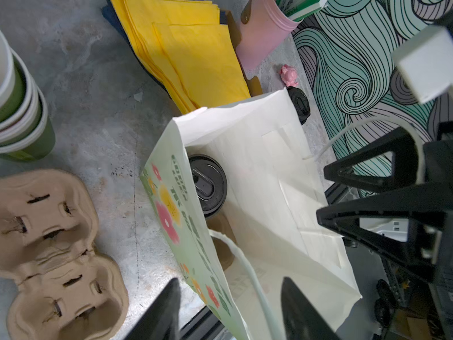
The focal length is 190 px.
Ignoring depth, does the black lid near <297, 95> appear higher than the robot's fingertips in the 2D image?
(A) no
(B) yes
B
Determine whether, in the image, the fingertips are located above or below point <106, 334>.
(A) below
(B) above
B
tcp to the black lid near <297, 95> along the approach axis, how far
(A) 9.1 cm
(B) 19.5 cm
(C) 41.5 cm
C
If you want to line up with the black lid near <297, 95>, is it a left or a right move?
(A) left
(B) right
B
